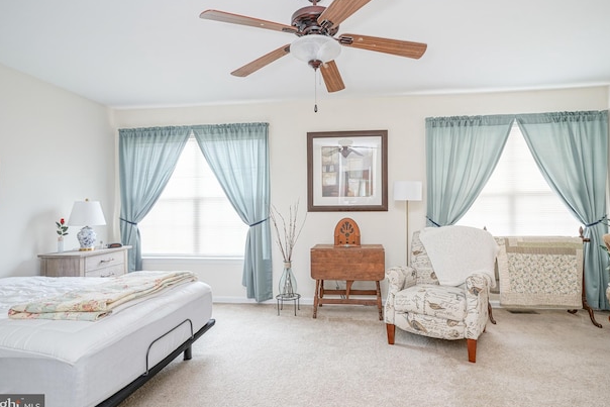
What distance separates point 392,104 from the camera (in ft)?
13.2

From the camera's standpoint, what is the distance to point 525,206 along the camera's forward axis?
154 inches

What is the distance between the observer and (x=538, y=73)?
3.35 meters

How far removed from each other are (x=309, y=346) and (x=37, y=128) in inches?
124

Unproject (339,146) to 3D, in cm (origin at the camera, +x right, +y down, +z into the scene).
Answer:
(39, -63, 404)

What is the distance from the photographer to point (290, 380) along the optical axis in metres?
2.27

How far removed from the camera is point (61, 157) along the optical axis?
359cm

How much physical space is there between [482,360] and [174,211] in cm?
352

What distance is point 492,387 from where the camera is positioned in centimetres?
218

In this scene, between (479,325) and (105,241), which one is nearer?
(479,325)

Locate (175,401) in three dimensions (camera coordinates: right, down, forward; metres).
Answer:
(-0.73, 1.11, 2.01)

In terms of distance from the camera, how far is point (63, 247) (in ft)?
11.3

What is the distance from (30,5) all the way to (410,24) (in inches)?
92.9

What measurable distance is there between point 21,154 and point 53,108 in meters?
0.60

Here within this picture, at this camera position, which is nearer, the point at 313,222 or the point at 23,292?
the point at 23,292

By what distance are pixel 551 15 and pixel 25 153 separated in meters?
4.25

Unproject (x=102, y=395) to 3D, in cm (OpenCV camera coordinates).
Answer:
(-88, 84, 156)

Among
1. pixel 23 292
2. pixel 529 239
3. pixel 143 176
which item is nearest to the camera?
pixel 23 292

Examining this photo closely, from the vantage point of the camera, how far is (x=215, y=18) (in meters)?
1.68

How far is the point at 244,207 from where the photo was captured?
4.13 m

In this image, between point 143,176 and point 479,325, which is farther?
point 143,176

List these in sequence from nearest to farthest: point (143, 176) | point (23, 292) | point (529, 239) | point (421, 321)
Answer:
point (23, 292) < point (421, 321) < point (529, 239) < point (143, 176)

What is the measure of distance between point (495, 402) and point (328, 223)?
2394mm
